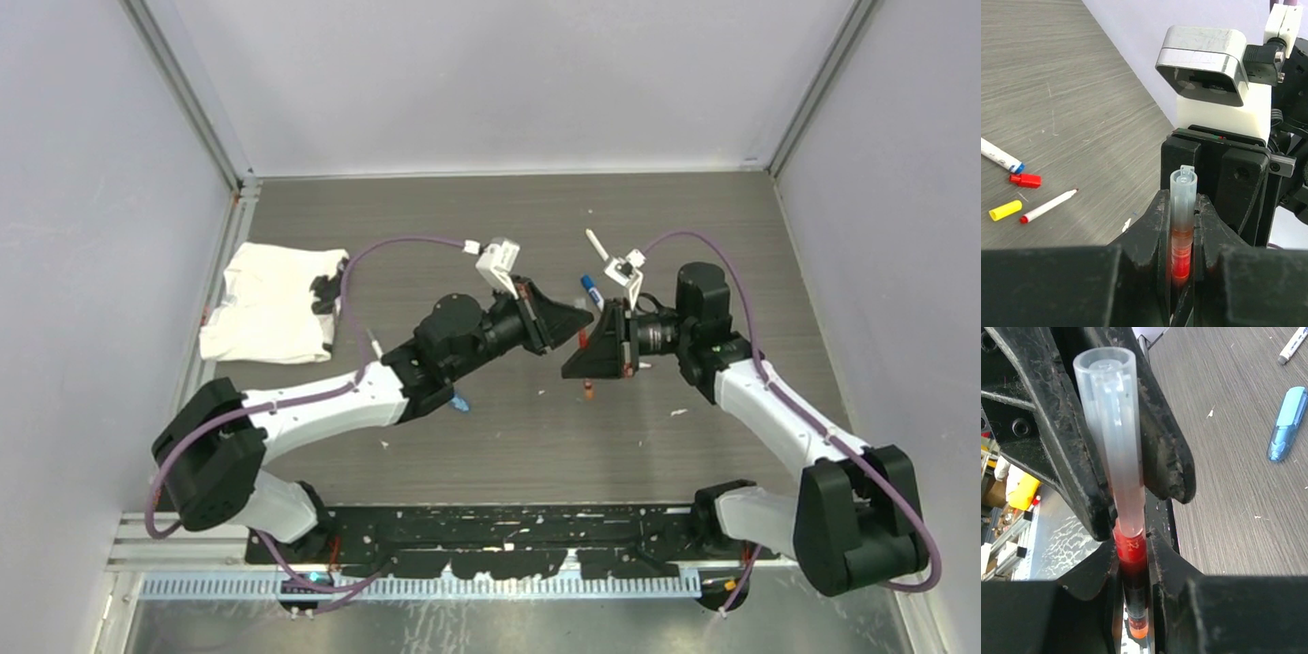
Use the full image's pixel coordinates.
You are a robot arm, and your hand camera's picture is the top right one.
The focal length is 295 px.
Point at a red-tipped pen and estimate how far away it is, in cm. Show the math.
Position in the image: (1049, 206)
Edges: (1020, 222), (1076, 190)
Span in pixels = √((1076 - 1020)² + (222 - 190)²) = 64 px
Actual span ≈ 8.3 cm
Depth = focal length × actual span / span in pixels = 295 × 8.3 / 64 = 38.3 cm
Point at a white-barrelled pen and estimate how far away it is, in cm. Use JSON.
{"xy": [1182, 190], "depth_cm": 11.3}
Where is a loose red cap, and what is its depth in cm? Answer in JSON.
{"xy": [1027, 180], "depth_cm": 34.6}
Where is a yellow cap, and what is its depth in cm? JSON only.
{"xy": [1004, 210], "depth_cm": 31.7}
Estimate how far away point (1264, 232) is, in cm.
19.5
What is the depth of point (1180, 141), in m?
0.171
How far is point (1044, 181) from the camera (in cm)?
37.6
